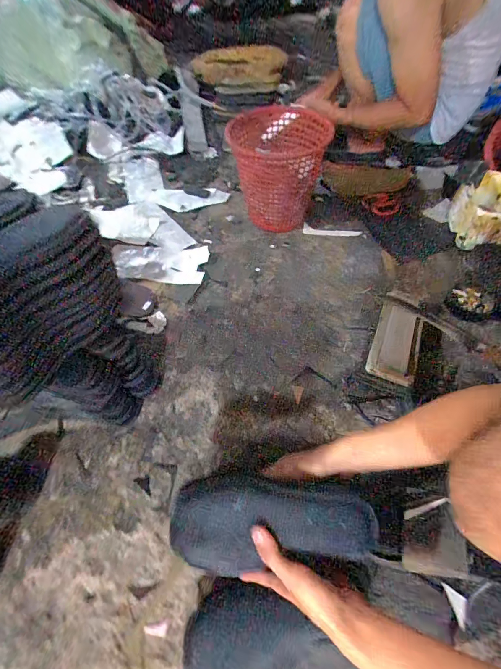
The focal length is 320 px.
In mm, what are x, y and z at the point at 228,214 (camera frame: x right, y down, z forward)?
(-65, -364, 974)

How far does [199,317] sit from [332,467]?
0.471 metres

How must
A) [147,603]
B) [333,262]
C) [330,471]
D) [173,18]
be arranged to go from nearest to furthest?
1. [330,471]
2. [147,603]
3. [333,262]
4. [173,18]

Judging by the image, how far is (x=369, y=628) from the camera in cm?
31.0

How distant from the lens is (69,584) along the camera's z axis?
476 millimetres

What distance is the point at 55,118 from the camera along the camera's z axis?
4.248 ft

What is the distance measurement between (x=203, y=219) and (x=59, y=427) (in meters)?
0.676

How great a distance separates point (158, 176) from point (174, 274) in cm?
51.4

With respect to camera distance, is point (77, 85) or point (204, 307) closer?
point (204, 307)

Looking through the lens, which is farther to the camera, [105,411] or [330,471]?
[105,411]

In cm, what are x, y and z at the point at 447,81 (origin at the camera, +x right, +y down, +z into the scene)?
(46.5, -59.6, 75.8)

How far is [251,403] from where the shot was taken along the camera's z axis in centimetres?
63.4

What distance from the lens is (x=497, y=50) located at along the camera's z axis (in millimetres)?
778

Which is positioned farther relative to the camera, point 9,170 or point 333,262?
point 9,170

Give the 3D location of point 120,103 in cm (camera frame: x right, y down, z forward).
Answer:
(-48.0, -85.3, 118.7)

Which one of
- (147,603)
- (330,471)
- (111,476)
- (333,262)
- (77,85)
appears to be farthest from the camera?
(77,85)

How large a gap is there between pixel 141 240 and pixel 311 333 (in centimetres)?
56.3

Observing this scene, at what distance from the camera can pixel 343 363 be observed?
0.675 m

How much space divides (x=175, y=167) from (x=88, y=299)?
0.685 metres

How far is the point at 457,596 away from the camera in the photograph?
1.438ft

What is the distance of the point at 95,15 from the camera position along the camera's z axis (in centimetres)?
146.0

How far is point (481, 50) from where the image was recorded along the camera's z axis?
728 mm

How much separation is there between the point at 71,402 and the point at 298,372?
0.457 meters
